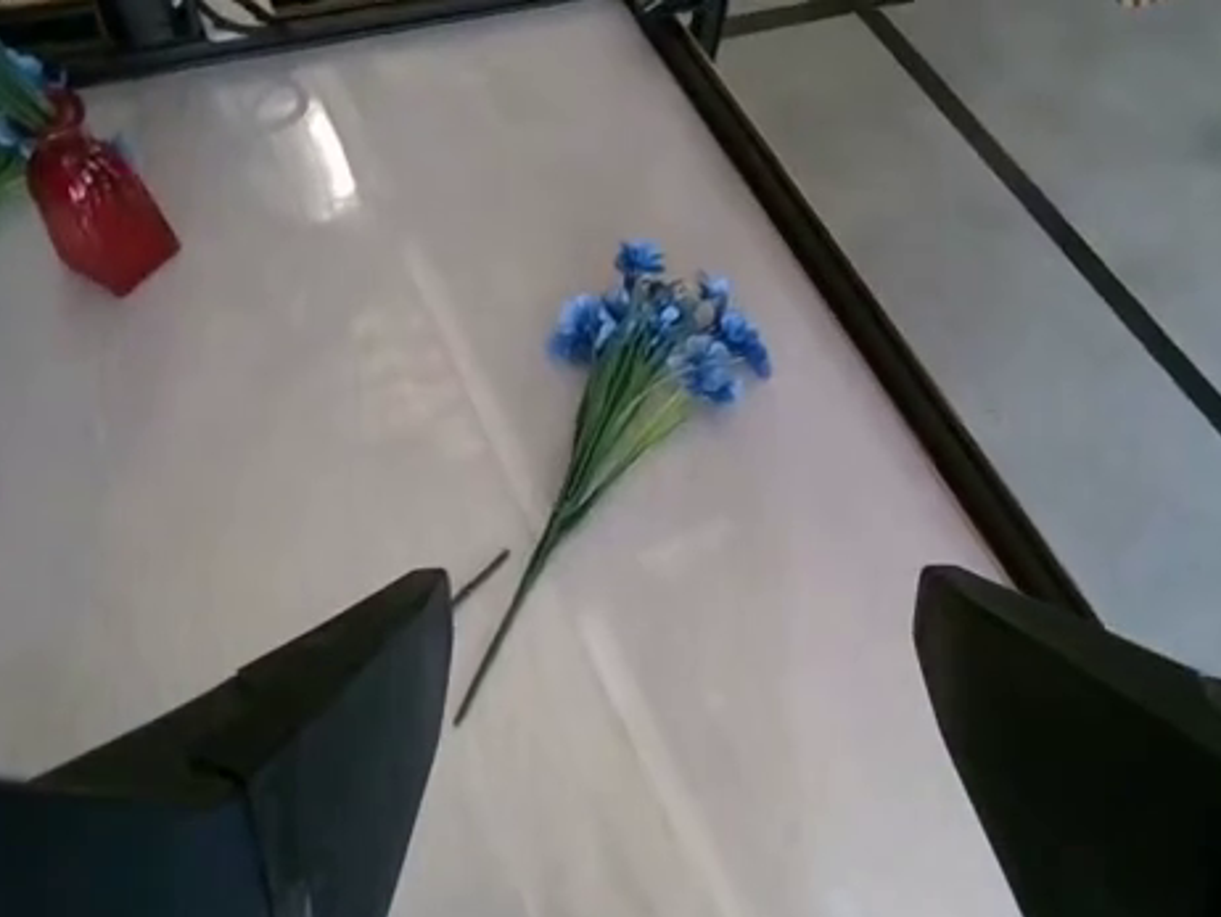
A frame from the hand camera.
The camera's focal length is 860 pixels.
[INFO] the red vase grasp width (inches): 2.2
